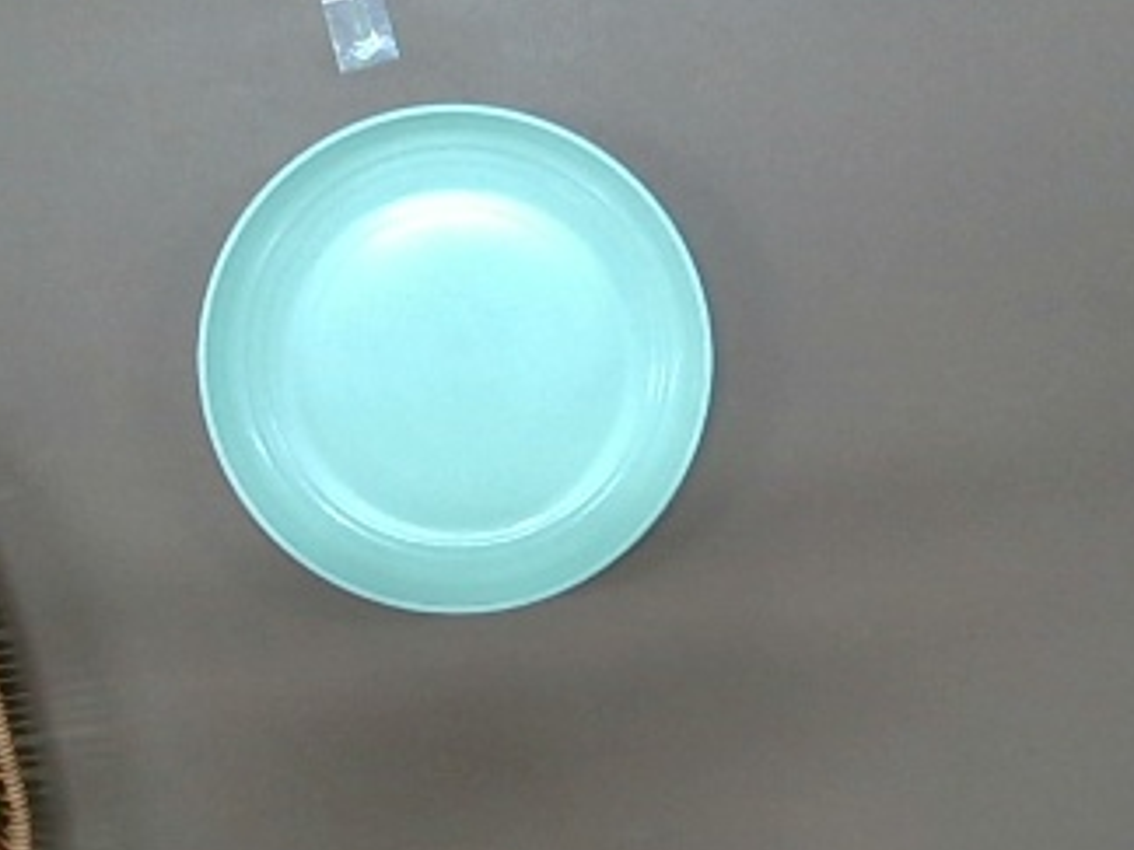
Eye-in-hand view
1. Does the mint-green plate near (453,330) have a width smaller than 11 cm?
No
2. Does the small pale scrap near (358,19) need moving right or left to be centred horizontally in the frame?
Right
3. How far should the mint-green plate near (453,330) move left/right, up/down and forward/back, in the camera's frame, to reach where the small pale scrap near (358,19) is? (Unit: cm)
Left: 3.7 cm; up: 12.2 cm; back: 1.0 cm
